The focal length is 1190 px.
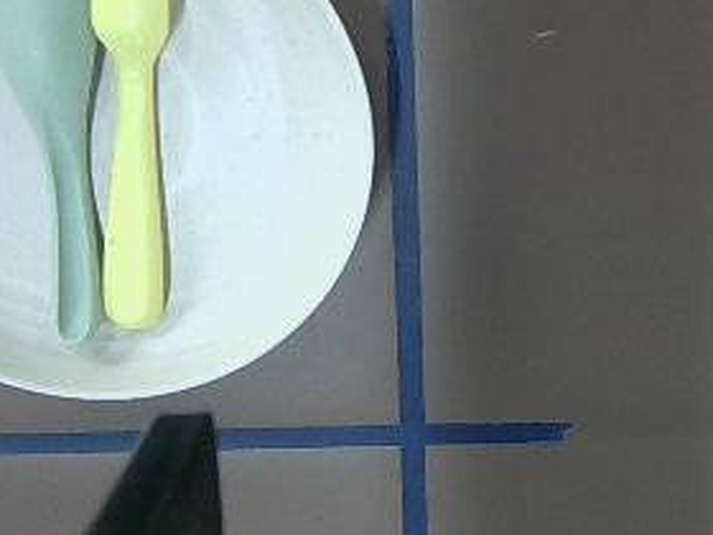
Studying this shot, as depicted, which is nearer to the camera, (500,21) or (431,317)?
(500,21)

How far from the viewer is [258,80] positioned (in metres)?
0.419

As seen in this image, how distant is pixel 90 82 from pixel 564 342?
0.199 m

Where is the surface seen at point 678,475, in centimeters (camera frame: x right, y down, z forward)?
(13.1, 8.4, 48.4)

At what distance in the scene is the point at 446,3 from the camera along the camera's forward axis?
405mm

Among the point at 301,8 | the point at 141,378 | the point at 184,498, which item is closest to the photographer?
the point at 184,498

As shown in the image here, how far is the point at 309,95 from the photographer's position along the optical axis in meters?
0.415

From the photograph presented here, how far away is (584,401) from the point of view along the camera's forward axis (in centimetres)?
47.2

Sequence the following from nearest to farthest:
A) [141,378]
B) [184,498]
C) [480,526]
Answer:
[184,498] → [141,378] → [480,526]

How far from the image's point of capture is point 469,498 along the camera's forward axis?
496mm

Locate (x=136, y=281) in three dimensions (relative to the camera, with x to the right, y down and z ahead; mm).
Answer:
(-79, 4, 444)

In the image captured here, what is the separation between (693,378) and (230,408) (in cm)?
18.3

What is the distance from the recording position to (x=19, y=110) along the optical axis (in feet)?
1.417

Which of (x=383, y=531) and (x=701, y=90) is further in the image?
(x=383, y=531)

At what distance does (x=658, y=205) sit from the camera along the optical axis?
431 millimetres

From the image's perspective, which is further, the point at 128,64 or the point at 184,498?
the point at 128,64

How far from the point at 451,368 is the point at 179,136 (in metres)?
0.138

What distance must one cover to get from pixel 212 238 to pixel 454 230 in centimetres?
8.9

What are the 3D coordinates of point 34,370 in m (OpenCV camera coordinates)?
(-0.117, 0.037, 0.456)

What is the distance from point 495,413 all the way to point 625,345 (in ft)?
0.194

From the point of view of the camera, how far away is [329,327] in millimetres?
466

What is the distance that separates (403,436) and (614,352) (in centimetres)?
9.1

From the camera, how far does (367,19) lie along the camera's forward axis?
41.0 centimetres
